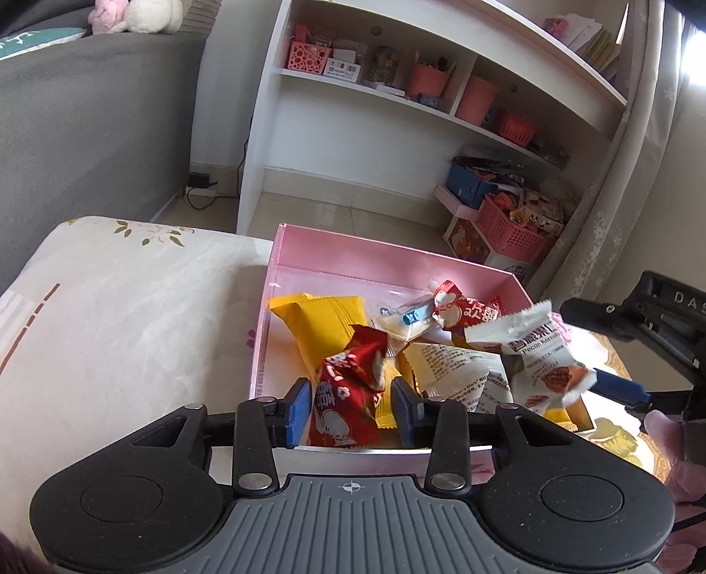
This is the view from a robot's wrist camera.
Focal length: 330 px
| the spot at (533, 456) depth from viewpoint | 0.062m |
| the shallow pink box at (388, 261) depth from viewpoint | 0.310m |
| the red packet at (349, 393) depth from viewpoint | 0.135m |
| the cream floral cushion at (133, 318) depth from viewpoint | 0.211m |
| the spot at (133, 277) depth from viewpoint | 0.237m |
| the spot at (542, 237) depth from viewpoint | 0.823m |
